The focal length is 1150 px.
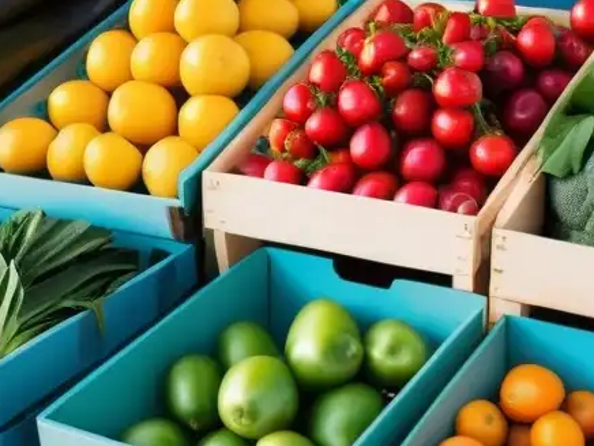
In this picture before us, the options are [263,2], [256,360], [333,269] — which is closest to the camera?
[256,360]

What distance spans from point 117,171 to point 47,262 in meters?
0.29

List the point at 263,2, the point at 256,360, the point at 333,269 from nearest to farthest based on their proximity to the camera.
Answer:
1. the point at 256,360
2. the point at 333,269
3. the point at 263,2

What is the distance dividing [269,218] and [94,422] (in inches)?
18.7

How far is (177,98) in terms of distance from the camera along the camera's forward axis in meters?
2.19

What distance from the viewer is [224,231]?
6.19 feet

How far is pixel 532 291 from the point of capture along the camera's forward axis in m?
1.64

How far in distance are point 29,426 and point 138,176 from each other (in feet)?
2.19

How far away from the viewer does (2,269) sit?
1696mm

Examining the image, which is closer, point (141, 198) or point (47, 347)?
point (47, 347)

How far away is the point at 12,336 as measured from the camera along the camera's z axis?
1637mm

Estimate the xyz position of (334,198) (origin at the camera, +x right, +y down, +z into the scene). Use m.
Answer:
(0.06, -0.04, 1.76)

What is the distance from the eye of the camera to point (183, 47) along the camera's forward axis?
2163 millimetres

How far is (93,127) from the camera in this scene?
2.12m

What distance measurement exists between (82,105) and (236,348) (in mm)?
706

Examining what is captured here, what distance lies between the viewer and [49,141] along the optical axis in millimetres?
2123

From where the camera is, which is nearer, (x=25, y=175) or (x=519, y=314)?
(x=519, y=314)

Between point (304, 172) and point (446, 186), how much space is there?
0.75 ft

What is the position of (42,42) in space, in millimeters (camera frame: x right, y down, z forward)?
(-538, -380, 2399)

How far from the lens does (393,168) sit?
6.18 feet

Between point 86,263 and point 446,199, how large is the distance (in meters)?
0.57

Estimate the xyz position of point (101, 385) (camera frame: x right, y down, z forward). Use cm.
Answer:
(-26, 21, 152)

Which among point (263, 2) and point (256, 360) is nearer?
point (256, 360)
